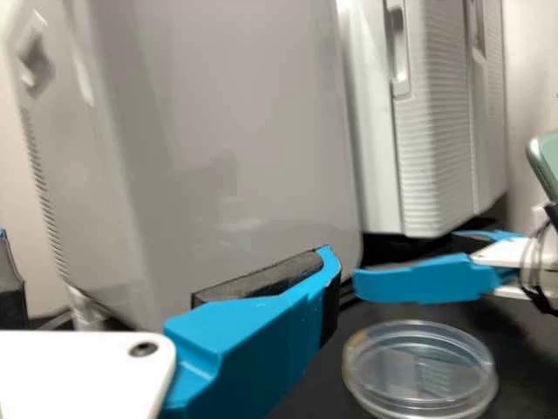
Camera-to-spot at (x=516, y=185) range (cm)? Format: JSON
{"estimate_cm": 70.6}
which one closer to camera, the spot at (x=215, y=210) or the spot at (x=288, y=106)? Format: JSON
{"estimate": "spot at (x=215, y=210)"}
The spot at (x=473, y=216) vs the spot at (x=402, y=365): is the first one nearer the camera? Format: JSON
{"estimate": false}
How far away from the viewer does the spot at (x=221, y=72) sit (cm)? Format: JSON
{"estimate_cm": 32.7}
how far the spot at (x=494, y=125) from the spot at (x=221, y=72)
Give it in cm. Format: JSON
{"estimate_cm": 48.8}
Now find how far the spot at (x=516, y=185) is from the spot at (x=473, y=216). Give it in cm. Format: JSON
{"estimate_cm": 19.3}
Find the distance between the spot at (x=402, y=365) and the spot at (x=288, y=106). Give it in cm. Format: JSON
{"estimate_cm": 24.8}
